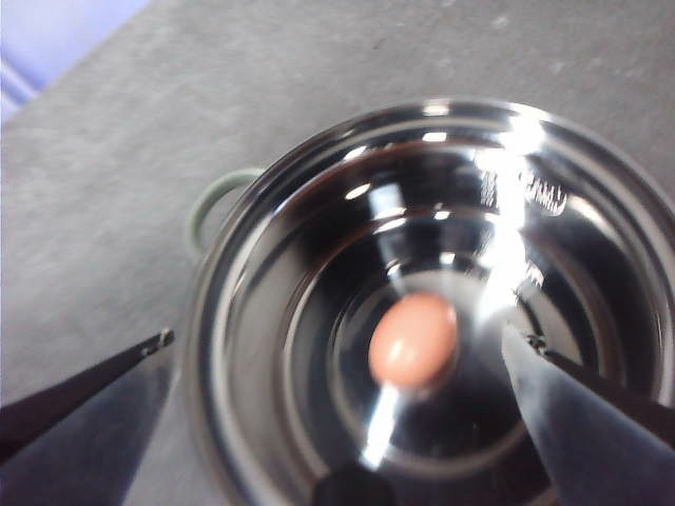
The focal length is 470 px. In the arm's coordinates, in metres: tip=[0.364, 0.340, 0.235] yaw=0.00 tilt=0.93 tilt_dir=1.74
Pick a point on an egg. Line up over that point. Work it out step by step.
Egg: pixel (413, 339)
Where the gripper would land: (404, 446)
Offset right in the image ~ 0.013 m
Offset up in the image ~ 0.044 m
Image right, in the arm's axes = (cos(yaw), sin(yaw)) = (cos(0.00), sin(0.00)) = (1.000, 0.000)
Image up, in the arm's axes = (-sin(yaw), cos(yaw)) = (0.000, 1.000)
Move = offset right * image right + offset up * image up = 0.013 * (1.000, 0.000) + 0.044 * (0.000, 1.000) = (0.013, 0.044) m
New position = tip + move = (0.364, 0.340) + (0.013, 0.044) = (0.377, 0.384) m
Length of the move = sqrt(0.013**2 + 0.044**2) = 0.046 m
Already lined up (within 0.02 m)? 0.046 >= 0.02, so no
